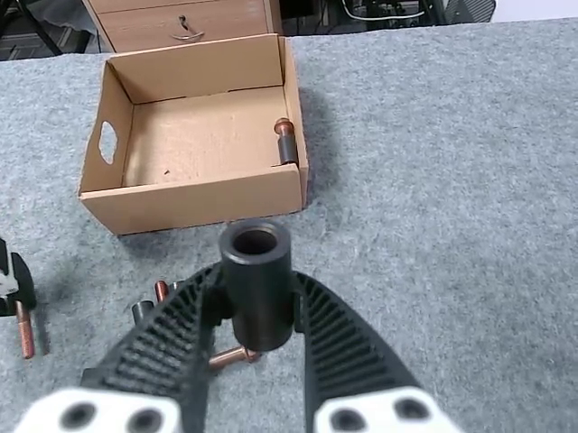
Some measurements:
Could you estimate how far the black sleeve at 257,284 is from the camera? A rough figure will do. The depth is 11 cm.
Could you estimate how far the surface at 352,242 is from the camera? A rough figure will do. The depth is 36 cm.
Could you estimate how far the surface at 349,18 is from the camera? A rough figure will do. The depth is 159 cm.
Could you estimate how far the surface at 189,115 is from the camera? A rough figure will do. The depth is 47 cm.
